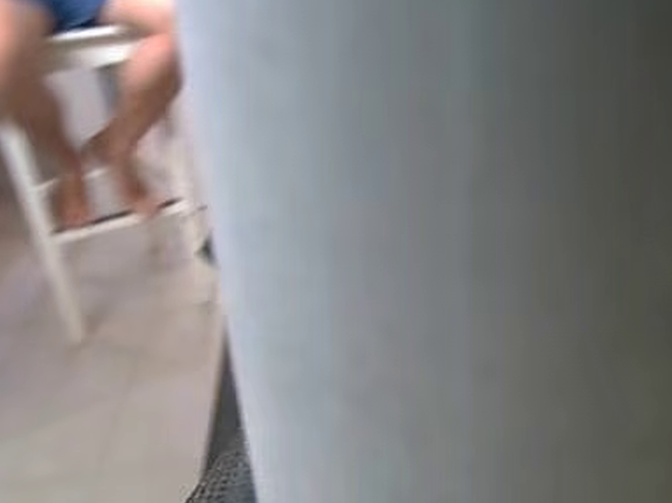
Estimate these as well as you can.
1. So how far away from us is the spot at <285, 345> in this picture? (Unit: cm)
5.6 cm.
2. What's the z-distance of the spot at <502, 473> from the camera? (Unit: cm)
4.9 cm.
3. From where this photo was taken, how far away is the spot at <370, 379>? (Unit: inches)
2.0 in.
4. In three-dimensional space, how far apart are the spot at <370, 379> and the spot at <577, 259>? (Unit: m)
0.017 m.
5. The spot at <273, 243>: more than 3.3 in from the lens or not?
Nope.
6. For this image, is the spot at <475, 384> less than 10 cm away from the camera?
Yep.
